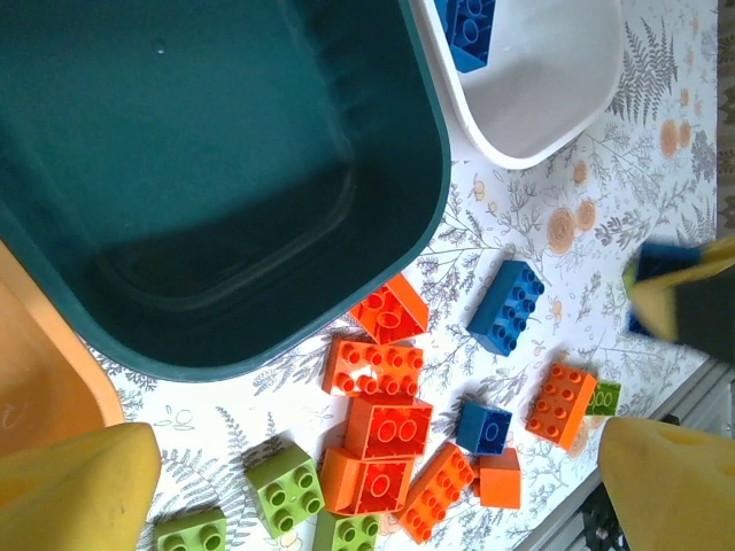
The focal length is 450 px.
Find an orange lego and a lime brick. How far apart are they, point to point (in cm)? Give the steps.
Orange lego: at (567, 389), depth ≈ 36.5 cm
Lime brick: at (284, 482), depth ≈ 22.6 cm
Offset in the image plane ≈ 20.5 cm
Depth offset = 36.5 - 22.6 = 13.9 cm
Distance = √(offset in the image plane² + depth offset²) = √(20.5² + 13.9²) = 24.8 cm
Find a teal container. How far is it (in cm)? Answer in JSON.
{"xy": [223, 167], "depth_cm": 20.9}
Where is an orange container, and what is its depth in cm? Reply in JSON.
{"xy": [57, 395], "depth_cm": 17.7}
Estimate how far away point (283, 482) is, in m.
0.225
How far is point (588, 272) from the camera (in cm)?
40.7
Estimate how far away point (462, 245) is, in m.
0.310
